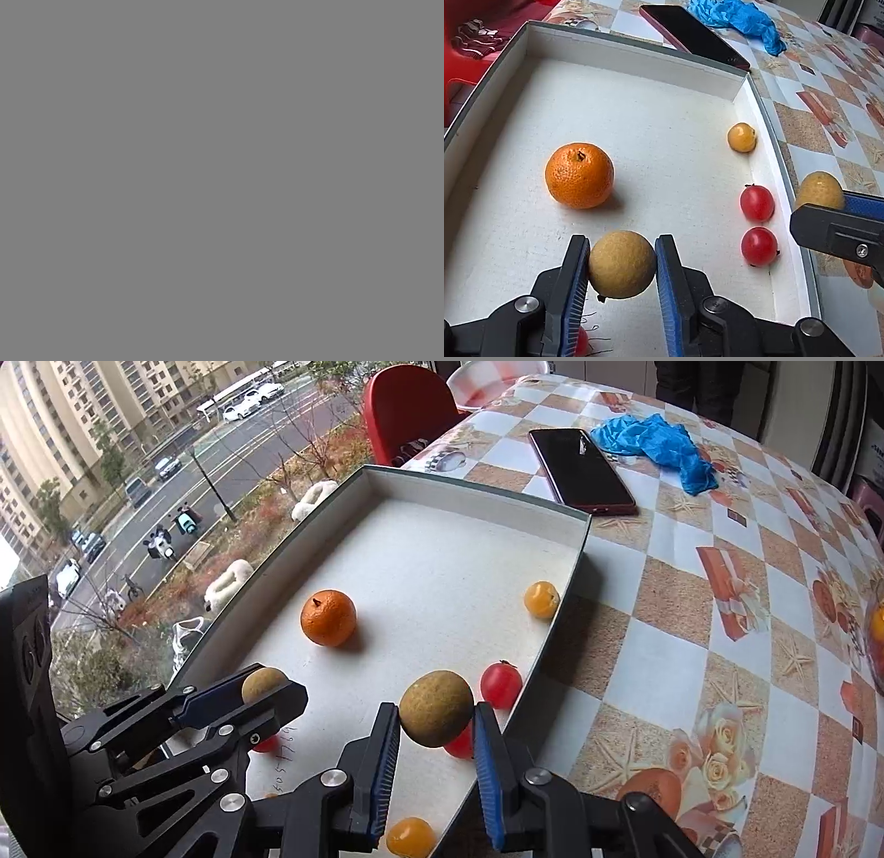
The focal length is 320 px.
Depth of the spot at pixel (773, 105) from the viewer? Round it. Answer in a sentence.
The spot at pixel (773, 105) sits about 32 cm away.
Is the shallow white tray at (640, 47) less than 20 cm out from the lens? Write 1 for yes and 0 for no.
0
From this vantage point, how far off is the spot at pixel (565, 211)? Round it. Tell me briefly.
Roughly 17 cm from the viewpoint.
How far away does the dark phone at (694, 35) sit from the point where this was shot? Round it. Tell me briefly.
Looks like 36 cm.
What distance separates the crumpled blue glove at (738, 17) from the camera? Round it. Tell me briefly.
Roughly 42 cm from the viewpoint.
